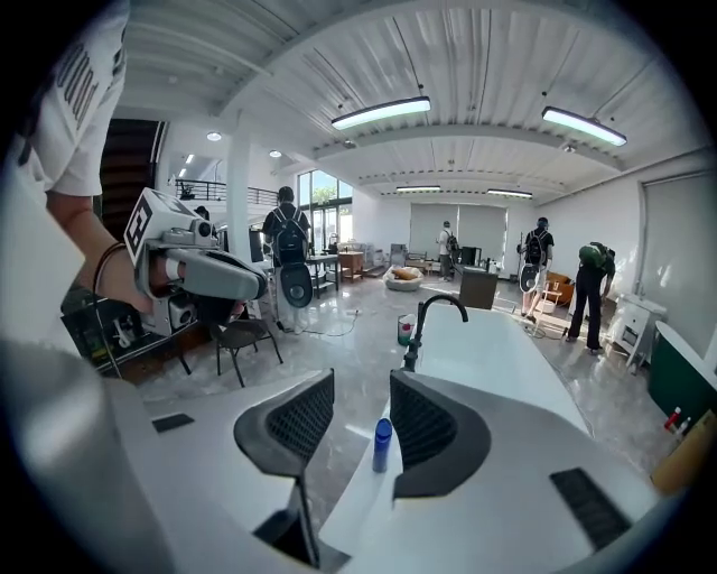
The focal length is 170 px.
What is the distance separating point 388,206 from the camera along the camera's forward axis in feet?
16.962

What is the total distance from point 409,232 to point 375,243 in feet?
3.882

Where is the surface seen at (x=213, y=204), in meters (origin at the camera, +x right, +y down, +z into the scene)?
(-6.214, -3.465, 5.293)

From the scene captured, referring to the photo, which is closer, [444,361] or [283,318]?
[444,361]

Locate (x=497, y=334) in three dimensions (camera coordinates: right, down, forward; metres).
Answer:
(1.032, 0.359, 1.055)

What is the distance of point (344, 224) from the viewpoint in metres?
5.606

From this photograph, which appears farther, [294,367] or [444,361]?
[294,367]

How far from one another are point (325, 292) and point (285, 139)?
3.011 metres

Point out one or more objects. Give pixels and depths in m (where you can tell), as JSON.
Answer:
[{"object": "black arched faucet", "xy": [421, 321], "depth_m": 0.734}, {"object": "bottle", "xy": [381, 445]}]

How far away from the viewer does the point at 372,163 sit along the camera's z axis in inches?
132.50

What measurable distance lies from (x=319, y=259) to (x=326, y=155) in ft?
6.662

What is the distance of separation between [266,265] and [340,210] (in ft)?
13.491

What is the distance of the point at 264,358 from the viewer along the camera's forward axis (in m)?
1.469

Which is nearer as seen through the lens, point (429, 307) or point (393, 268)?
point (429, 307)

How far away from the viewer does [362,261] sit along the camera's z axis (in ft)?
16.029

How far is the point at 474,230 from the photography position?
15.605 ft

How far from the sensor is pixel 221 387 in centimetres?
102.9

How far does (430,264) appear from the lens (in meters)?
5.285
